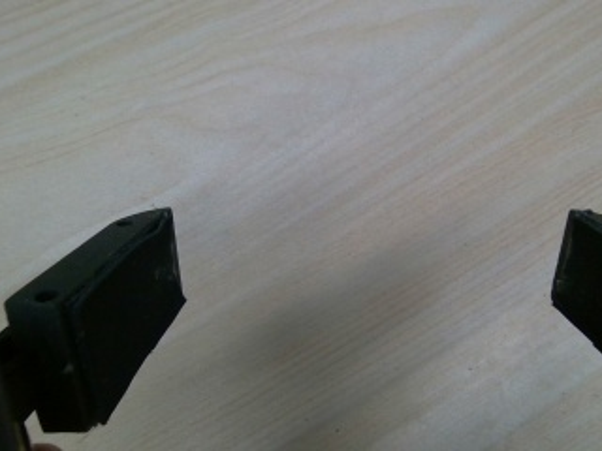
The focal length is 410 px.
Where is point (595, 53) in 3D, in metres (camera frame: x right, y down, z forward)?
(0.119, -0.070, 0.153)

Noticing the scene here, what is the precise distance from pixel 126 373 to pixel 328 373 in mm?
71

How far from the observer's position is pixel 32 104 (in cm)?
15.7

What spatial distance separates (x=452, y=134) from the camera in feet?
0.487

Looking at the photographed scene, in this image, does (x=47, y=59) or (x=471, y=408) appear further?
(x=47, y=59)

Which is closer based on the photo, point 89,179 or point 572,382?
point 572,382

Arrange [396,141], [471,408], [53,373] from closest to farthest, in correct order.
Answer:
[53,373], [471,408], [396,141]

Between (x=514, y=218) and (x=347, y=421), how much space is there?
0.299ft

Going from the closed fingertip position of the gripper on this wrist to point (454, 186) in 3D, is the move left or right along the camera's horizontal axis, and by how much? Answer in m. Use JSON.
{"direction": "right", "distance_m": 0.035}

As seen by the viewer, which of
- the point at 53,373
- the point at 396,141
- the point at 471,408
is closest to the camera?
the point at 53,373

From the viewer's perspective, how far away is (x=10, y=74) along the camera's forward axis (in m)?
0.160

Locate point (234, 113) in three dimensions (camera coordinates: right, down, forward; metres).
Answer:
(-0.024, -0.041, 0.153)

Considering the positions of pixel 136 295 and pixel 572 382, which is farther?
pixel 572 382

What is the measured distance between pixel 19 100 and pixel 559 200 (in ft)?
0.663

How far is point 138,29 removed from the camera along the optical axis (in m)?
0.162

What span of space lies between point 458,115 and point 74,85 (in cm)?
14.4

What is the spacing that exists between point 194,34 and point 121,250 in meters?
0.115

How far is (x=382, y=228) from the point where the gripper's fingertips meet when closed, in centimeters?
3.3

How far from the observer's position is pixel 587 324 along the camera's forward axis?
8.1cm

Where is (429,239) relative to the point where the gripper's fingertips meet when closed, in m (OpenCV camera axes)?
(0.025, -0.001, 0.030)

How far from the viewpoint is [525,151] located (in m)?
0.146

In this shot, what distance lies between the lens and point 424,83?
153 mm

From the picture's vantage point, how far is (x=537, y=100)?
0.150 m

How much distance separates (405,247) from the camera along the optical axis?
0.140 metres

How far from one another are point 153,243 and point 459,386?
106 millimetres

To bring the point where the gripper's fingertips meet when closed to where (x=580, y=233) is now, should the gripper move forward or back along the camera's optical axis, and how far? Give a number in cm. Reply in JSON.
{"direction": "back", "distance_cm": 3.0}

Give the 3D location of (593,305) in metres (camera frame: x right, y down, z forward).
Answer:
(0.061, 0.017, 0.079)
